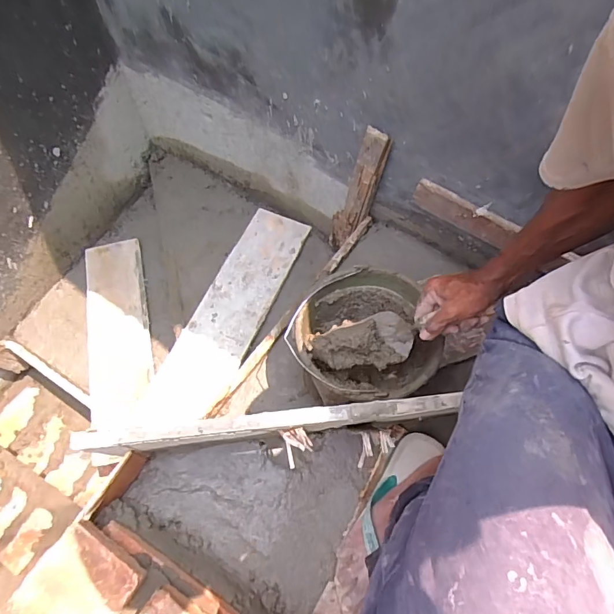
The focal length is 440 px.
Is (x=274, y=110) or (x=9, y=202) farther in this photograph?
(x=9, y=202)

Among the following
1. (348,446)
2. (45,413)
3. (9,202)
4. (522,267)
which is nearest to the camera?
(522,267)

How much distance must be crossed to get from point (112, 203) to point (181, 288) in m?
0.413

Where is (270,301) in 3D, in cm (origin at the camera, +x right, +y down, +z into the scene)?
(-9.5, -1.4, 115.1)

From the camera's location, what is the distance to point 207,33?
3.002ft

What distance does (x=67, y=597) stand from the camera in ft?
1.443

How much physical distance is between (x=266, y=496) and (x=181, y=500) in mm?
119

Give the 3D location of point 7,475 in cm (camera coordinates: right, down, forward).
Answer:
(-99.3, 55.9, 145.1)

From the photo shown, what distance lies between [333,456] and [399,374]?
187mm

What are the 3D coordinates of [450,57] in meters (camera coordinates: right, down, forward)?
(0.203, -0.353, 0.619)

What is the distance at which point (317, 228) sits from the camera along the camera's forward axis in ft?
3.959

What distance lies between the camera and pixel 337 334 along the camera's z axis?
2.225 ft

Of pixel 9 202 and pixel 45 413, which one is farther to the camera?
pixel 45 413

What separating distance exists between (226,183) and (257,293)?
15.13 inches

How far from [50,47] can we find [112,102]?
196 millimetres

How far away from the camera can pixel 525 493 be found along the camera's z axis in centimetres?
25.7

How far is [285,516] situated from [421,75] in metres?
0.683

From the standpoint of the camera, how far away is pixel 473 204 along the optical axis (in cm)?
83.6

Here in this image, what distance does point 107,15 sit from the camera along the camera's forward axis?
104.1cm

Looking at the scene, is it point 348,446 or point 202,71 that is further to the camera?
point 202,71

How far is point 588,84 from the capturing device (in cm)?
28.4

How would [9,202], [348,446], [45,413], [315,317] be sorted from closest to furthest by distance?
[348,446] → [315,317] → [9,202] → [45,413]

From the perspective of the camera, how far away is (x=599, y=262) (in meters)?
0.369
